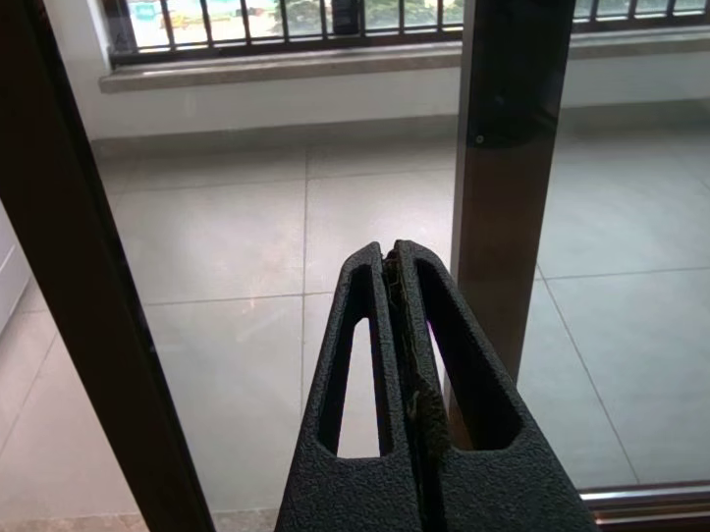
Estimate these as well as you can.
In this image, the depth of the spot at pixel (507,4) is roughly 42.1 centimeters.
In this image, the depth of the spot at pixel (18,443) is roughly 117.2 centimeters.
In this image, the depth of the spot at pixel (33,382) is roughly 128.3 centimeters.
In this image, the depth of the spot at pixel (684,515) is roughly 84.2 centimeters.
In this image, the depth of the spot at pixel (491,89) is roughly 45.6 centimeters.
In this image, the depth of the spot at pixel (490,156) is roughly 48.4 centimeters.
